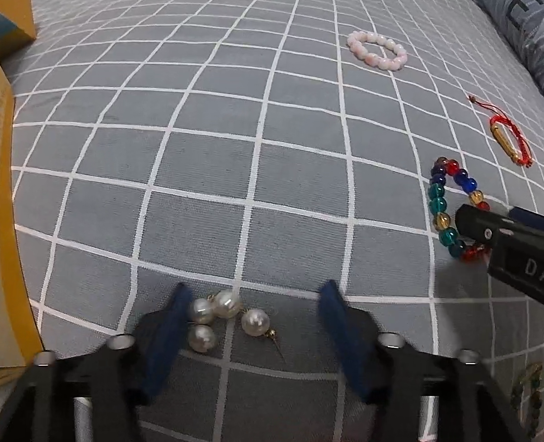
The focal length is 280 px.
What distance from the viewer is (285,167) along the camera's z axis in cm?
13.9

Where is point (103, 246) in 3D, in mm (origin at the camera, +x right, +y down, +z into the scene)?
(-78, 12, 112)

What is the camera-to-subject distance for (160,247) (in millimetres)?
116

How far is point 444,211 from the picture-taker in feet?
0.462

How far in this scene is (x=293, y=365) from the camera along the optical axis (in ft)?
0.336

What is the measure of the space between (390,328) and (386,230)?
48 millimetres

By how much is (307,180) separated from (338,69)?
0.392ft

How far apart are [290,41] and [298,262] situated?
197 mm

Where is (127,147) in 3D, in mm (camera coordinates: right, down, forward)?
(-79, -41, 134)

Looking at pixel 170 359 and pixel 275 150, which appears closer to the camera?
pixel 170 359

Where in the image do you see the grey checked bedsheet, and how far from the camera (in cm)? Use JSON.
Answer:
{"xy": [258, 107], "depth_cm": 15.7}

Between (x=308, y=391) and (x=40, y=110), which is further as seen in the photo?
(x=40, y=110)

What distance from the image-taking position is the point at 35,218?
11.2 centimetres

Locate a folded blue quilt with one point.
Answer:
(538,30)

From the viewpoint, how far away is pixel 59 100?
146 millimetres

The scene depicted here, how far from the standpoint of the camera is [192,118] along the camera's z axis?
0.482 ft

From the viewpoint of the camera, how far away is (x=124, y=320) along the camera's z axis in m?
0.101

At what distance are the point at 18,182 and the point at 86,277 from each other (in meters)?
0.089
